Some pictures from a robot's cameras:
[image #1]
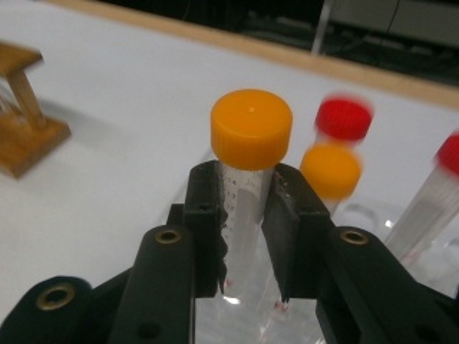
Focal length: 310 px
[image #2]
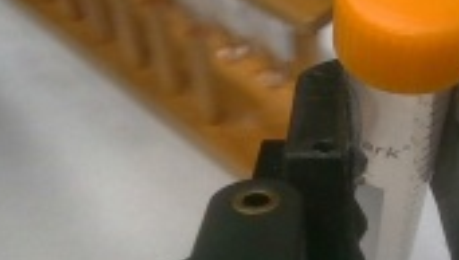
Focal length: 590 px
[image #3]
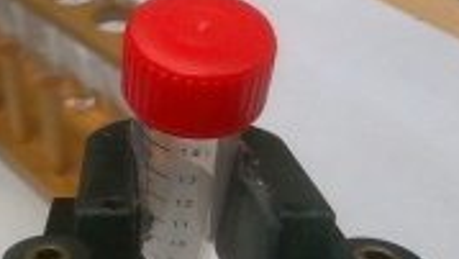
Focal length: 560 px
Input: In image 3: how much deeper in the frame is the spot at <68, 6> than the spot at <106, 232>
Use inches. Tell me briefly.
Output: The spot at <68, 6> sits 6.9 inches further back.
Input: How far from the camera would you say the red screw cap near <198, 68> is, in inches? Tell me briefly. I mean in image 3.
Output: I'd say 2.3 inches.
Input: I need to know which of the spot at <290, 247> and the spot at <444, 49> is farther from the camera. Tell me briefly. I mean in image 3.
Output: I'd go with the spot at <444, 49>.
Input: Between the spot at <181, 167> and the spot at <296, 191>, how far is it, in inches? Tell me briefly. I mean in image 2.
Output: My estimate is 8.8 inches.
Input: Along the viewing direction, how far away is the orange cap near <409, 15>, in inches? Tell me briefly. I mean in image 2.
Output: Approximately 2.3 inches.
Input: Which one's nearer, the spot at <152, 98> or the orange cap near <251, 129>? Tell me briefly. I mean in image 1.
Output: The orange cap near <251, 129> is nearer.
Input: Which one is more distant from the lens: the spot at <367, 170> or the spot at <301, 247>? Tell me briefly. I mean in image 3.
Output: It's the spot at <367, 170>.
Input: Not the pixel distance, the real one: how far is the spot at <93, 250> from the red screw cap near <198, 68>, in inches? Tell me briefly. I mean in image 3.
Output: I'd say 1.2 inches.
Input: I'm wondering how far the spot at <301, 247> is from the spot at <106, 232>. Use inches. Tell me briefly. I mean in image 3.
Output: It's about 1.0 inches.
